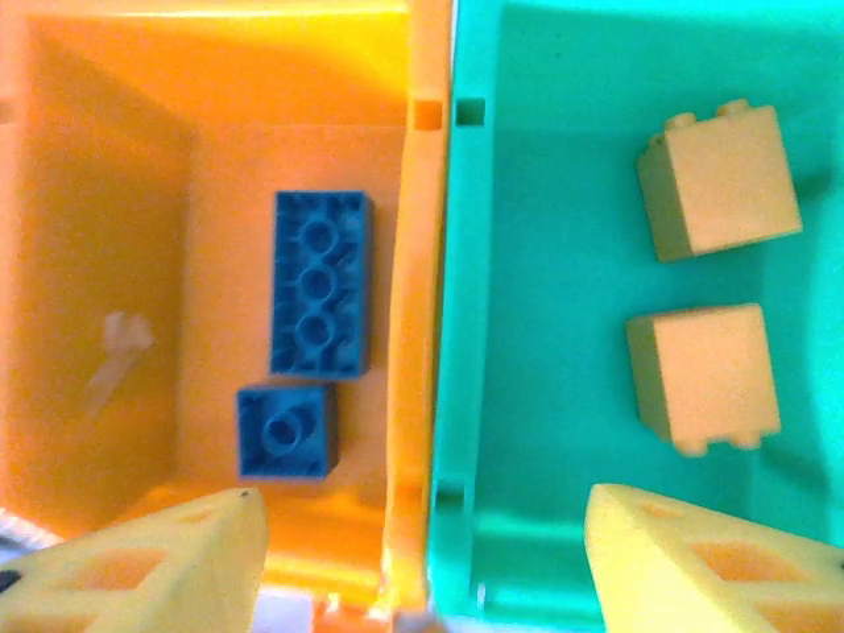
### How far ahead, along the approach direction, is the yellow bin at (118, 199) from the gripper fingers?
3.8 in.

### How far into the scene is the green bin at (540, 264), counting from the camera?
7.5 in.

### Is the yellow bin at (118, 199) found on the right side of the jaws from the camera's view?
Nope.

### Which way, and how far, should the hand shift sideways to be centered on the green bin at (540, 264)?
1.7 in right.

